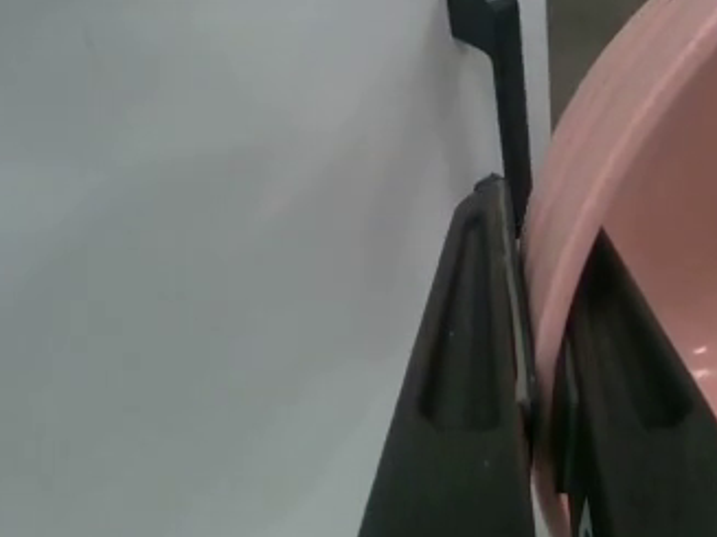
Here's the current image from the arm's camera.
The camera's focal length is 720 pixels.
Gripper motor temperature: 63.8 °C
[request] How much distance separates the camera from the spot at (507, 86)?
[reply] 23.1 centimetres
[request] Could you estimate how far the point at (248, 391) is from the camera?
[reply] 25.9 centimetres
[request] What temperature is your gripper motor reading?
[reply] 63.8 °C
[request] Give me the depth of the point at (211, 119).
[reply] 19.6 centimetres
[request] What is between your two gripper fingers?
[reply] The rim of a pink object
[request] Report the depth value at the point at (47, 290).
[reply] 19.7 centimetres
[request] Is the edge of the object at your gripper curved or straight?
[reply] Curved
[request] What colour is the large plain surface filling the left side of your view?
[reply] It is white, looking light grey in the shade.
